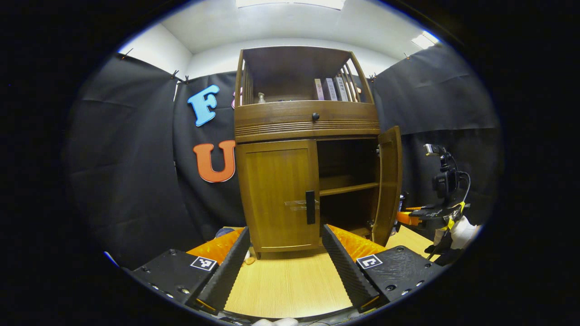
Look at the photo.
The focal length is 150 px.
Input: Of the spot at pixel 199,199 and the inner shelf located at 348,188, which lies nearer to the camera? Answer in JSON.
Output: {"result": "inner shelf located at 348,188"}
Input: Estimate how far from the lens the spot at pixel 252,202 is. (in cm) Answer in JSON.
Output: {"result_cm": 47.5}
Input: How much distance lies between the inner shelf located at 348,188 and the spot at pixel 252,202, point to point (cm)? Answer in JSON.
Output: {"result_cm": 35.9}
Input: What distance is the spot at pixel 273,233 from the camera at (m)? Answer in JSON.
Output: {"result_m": 0.498}
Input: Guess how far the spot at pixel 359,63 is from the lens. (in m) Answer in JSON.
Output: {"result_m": 0.472}
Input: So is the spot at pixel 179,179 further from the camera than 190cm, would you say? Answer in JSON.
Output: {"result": false}
